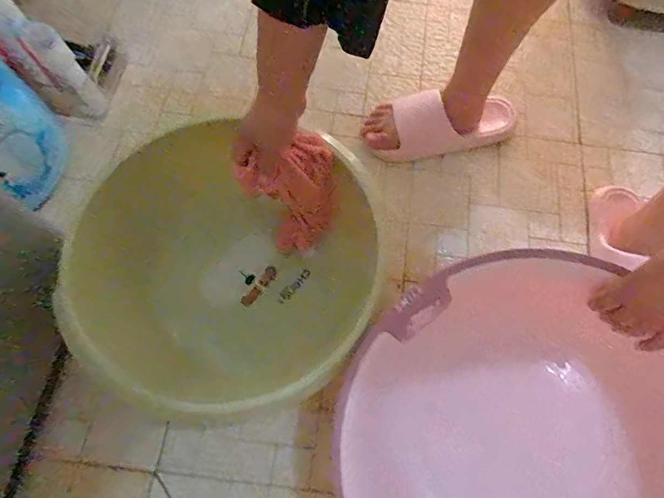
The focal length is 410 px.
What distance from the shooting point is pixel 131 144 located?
795 millimetres

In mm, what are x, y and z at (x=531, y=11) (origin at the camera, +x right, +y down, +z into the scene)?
(268, -318, 541)

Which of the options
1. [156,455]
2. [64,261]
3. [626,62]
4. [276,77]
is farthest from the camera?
[626,62]

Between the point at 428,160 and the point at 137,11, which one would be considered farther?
the point at 137,11

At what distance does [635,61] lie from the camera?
79.2 cm

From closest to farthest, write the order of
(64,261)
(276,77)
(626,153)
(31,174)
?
(276,77) < (64,261) < (31,174) < (626,153)

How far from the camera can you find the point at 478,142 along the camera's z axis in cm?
71.8

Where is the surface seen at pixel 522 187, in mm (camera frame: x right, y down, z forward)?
(331, -106, 695)

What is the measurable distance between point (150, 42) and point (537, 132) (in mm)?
726

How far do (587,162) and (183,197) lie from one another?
2.225ft

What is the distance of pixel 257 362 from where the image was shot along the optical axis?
60.5cm

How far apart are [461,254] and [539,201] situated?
0.17 m

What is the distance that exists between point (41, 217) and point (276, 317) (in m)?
0.40

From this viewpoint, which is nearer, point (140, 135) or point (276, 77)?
point (276, 77)

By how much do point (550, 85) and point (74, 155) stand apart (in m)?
0.85

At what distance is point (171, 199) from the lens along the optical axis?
0.58 m

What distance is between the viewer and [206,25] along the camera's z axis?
0.87 meters

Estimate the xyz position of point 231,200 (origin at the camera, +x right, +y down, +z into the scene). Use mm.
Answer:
(-145, -71, 619)

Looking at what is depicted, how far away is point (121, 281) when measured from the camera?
54.8 centimetres

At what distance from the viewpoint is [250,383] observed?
59.3 centimetres

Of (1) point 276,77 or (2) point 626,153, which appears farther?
(2) point 626,153

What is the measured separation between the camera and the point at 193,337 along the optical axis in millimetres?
588

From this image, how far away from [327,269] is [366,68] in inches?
15.67
